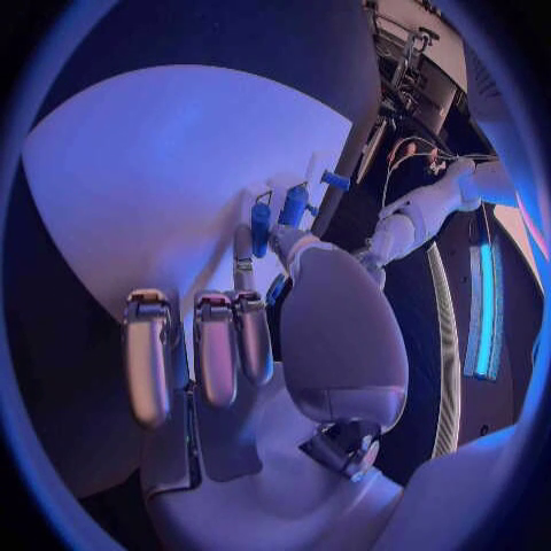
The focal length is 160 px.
Depth-wise, of the board at (149,195) and the spot at pixel (301,206), the nearer is the board at (149,195).
Relative to the camera, the spot at pixel (278,115) sits at a depth of 92mm.
In terms of distance to the camera, between the spot at pixel (246,202) and the spot at pixel (201,207) the larger belongs to the spot at pixel (246,202).
In this image, the depth of the spot at pixel (277,160) is roughly 122mm.
The spot at pixel (389,214) has a depth from the camera of 318mm.
